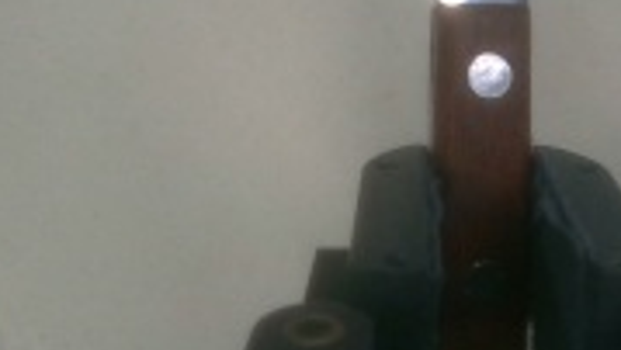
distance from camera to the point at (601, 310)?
68 millimetres from the camera.

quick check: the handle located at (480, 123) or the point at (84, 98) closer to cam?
That would be the handle located at (480, 123).

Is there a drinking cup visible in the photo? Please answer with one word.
No

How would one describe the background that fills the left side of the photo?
It is a plain, pale greyish-beige surface with nothing else on it.

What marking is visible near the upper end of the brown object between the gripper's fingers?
There is a shiny, round, silver-coloured spot that resembles a rivet.

